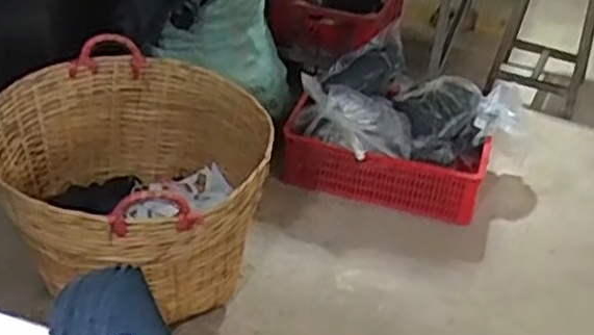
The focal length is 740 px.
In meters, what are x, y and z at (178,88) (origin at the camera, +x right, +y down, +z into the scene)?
(-0.329, -0.218, 2.063)

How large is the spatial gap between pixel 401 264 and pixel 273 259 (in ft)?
1.344

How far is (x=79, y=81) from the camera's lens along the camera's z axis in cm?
201.3

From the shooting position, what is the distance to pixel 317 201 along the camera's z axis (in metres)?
2.452

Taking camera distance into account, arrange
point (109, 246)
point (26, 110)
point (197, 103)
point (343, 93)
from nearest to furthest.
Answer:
point (109, 246), point (26, 110), point (197, 103), point (343, 93)

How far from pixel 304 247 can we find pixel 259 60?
0.606 m

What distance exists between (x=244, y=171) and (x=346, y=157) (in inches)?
15.11

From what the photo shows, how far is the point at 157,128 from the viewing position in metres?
2.121

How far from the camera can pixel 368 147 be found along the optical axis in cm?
232.5

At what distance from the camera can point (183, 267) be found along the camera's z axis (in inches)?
65.85

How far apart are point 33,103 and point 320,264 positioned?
2.956 ft

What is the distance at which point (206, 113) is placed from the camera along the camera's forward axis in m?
2.094

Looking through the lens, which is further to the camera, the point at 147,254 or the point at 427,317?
the point at 427,317

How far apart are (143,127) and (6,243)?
0.503 metres

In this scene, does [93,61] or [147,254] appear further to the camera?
[93,61]

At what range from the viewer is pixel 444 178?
2352mm

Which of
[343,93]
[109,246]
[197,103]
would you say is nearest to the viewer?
[109,246]

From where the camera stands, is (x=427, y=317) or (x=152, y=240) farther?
(x=427, y=317)

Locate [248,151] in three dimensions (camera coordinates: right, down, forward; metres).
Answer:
(-0.140, -0.046, 2.125)

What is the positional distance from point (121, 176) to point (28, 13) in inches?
20.48

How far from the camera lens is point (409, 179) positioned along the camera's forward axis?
7.816 feet

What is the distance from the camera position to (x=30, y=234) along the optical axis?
1.561m

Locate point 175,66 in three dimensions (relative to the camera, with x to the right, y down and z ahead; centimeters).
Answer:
(-33.3, -27.8, 203.7)
